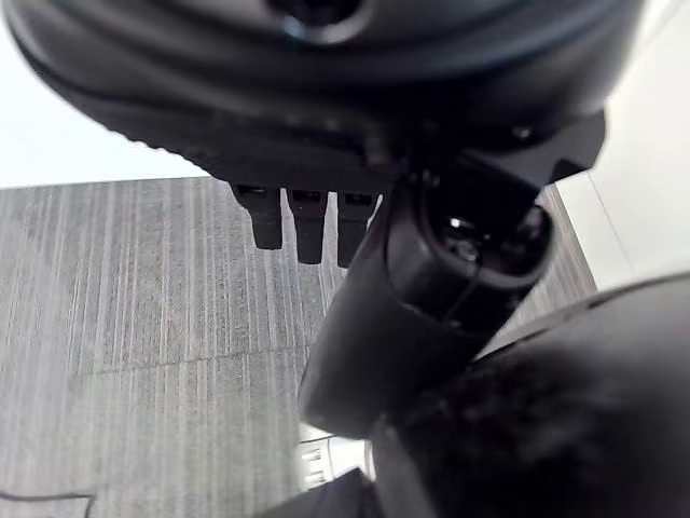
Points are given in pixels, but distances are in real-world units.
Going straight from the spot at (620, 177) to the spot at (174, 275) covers 987 mm.
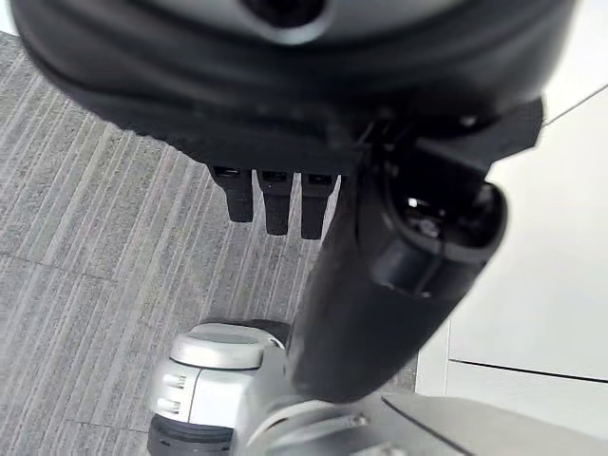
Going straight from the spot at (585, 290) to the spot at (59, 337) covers 816 mm.
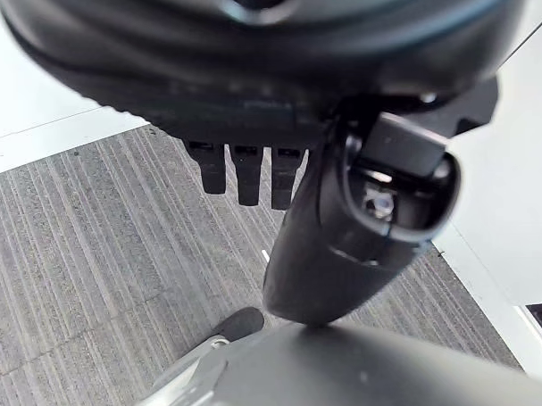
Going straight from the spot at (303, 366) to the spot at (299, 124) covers 63 mm.
